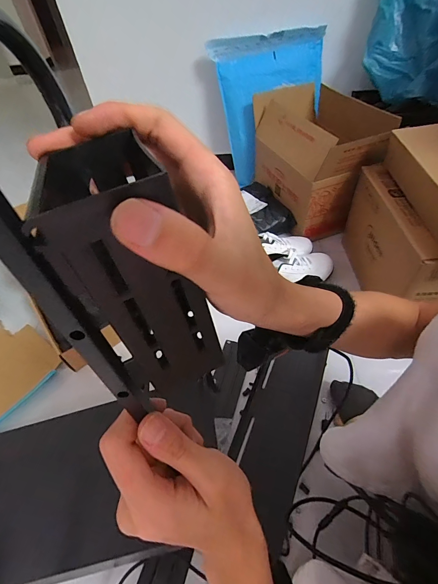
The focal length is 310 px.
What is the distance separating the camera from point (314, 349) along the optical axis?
0.853 ft

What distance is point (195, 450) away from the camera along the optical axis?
0.664 feet

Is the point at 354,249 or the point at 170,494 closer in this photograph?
the point at 170,494

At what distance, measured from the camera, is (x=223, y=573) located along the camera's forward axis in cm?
22.1

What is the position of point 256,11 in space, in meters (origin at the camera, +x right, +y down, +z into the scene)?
(0.111, -0.820, 0.819)

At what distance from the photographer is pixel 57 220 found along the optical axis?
10.5 cm

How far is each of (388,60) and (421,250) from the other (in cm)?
67.4

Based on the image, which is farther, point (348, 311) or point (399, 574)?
point (399, 574)

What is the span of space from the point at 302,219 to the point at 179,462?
81.7cm

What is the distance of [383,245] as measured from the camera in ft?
2.231

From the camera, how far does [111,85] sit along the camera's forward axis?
3.637 ft

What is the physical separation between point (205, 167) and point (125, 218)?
0.224 feet

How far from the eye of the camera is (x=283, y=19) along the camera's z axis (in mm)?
852

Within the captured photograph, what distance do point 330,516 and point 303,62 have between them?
1162mm

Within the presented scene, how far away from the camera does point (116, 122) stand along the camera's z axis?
156 millimetres

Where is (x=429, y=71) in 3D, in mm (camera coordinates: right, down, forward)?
(603, -631, 803)

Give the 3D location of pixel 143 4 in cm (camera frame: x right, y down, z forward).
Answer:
(-22.6, -87.0, 85.2)

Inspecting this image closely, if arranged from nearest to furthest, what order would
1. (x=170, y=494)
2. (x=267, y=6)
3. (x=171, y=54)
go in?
(x=170, y=494), (x=267, y=6), (x=171, y=54)

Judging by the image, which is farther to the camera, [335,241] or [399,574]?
[335,241]

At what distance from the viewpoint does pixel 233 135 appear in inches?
40.70

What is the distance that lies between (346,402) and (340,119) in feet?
2.583

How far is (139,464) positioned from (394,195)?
0.723 metres

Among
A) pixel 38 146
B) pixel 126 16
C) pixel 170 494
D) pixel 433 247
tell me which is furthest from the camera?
pixel 126 16
